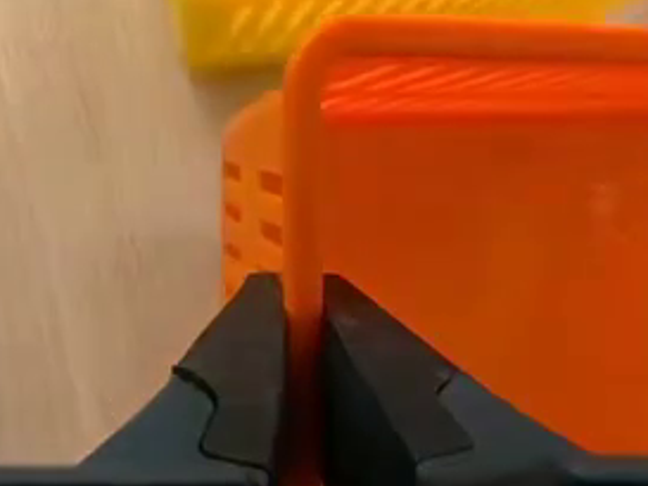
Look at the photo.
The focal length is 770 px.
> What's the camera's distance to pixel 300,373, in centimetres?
roughly 9.0 centimetres
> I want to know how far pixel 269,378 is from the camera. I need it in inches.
roughly 2.9 inches
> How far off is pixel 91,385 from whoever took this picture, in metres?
roughly 0.175 metres
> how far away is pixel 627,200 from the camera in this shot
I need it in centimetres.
roughly 17.5 centimetres
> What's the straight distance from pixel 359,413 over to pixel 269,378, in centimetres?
roughly 0.9 centimetres
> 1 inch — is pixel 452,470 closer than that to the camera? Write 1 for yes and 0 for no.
0
